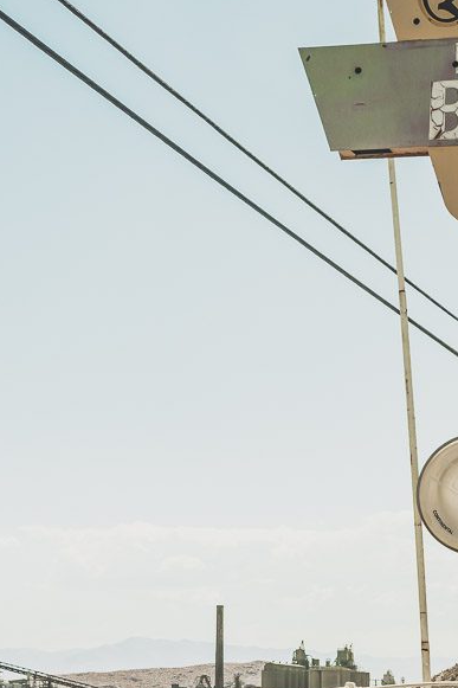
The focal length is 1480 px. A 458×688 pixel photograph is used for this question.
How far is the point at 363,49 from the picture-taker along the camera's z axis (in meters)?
9.37

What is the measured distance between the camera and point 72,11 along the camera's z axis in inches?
374

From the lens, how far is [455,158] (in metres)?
9.30

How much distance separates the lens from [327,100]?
30.8ft

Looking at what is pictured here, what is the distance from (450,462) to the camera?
332 inches

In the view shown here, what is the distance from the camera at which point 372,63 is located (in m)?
9.37

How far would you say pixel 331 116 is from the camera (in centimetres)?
937
